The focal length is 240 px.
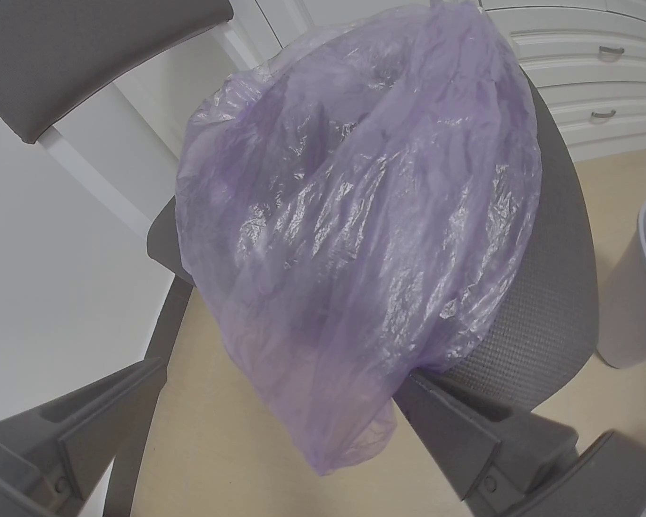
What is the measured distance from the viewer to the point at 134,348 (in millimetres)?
557

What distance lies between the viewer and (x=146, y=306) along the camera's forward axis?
625 millimetres

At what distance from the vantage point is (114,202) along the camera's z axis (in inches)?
8.48

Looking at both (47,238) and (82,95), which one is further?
(47,238)

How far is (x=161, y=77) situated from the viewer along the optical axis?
38.0 centimetres

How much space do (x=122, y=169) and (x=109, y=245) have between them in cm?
23.5

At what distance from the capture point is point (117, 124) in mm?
453

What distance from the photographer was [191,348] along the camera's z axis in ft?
2.176

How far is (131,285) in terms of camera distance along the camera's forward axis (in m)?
0.582

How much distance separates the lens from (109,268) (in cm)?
52.3

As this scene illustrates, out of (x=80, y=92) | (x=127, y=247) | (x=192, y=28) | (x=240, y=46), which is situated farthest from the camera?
(x=127, y=247)

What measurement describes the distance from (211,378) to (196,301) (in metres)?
0.297

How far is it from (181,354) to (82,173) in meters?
0.651

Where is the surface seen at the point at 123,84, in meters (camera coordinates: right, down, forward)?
(-0.458, -0.420, 0.375)

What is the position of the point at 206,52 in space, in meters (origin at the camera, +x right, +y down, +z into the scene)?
(-0.202, -0.389, 0.332)

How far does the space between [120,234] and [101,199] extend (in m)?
0.493

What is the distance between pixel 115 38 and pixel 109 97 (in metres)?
0.412

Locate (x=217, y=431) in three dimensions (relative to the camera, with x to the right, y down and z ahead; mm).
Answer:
(-235, 428, 488)

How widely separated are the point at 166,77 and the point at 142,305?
2.084 feet

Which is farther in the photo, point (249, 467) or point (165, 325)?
point (165, 325)

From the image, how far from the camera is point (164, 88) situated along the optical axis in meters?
0.402

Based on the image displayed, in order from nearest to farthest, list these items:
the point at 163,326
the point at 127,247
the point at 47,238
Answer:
the point at 47,238
the point at 127,247
the point at 163,326

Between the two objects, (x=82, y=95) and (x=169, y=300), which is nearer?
(x=82, y=95)
